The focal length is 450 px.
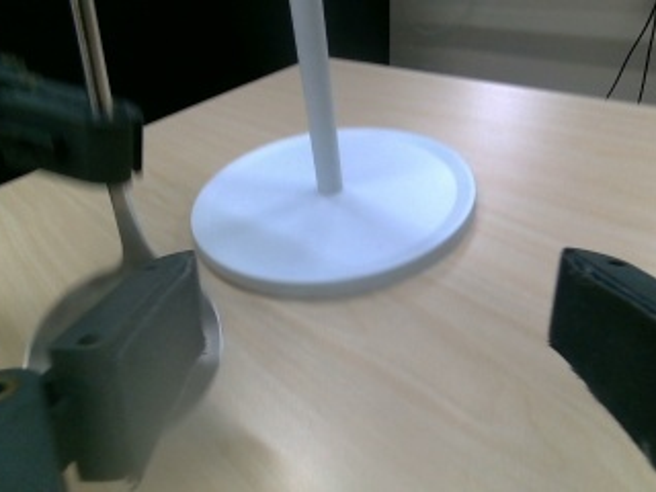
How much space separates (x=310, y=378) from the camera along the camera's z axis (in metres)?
0.216

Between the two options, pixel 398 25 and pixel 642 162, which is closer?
pixel 642 162

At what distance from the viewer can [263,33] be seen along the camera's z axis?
1.183 meters

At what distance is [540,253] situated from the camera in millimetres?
261

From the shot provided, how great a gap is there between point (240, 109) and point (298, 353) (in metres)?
0.376

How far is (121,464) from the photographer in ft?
0.234

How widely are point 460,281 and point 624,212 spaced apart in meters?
0.126

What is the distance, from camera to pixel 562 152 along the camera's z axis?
349 millimetres

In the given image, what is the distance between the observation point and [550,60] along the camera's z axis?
131.9 centimetres

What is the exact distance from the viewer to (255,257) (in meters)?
0.281

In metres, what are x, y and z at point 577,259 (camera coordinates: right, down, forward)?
(0.047, 0.002, 0.082)

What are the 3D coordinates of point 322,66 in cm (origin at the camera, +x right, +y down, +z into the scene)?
(-0.3, -11.1, 27.5)

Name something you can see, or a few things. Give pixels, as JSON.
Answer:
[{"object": "ladle stem", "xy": [126, 220]}]

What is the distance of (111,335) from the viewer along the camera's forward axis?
6.9 centimetres

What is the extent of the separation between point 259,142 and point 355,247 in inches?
8.41

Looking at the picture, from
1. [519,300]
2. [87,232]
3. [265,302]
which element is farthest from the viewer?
[87,232]

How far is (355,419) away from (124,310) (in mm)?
145

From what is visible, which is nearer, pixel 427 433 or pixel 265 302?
pixel 427 433
